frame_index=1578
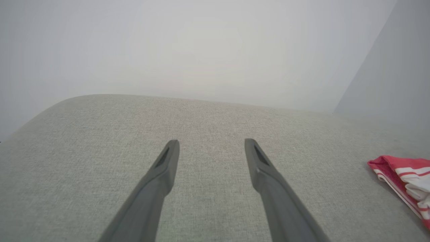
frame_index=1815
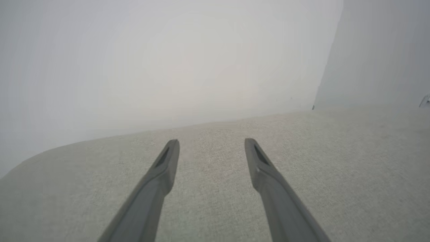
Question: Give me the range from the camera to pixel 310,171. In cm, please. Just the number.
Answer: 23.0

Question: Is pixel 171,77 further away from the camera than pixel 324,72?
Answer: no

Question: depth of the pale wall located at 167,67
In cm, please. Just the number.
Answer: 47.5

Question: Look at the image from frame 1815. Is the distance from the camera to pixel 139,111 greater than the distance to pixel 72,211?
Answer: yes

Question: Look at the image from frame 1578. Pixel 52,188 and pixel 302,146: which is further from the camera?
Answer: pixel 302,146

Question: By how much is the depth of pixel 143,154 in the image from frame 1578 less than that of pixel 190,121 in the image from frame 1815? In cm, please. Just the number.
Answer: 35.3

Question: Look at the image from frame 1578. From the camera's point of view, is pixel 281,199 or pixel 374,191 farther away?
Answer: pixel 374,191

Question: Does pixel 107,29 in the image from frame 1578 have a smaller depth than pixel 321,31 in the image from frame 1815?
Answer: yes

